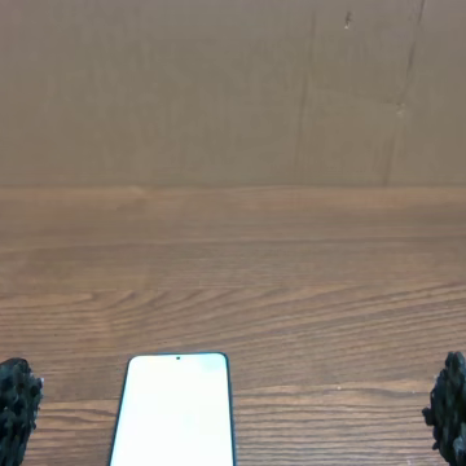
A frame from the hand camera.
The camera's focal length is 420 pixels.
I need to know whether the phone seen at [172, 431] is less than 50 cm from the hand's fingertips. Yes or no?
Yes.
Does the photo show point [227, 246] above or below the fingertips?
Above.
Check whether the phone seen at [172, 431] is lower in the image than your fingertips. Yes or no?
Yes.
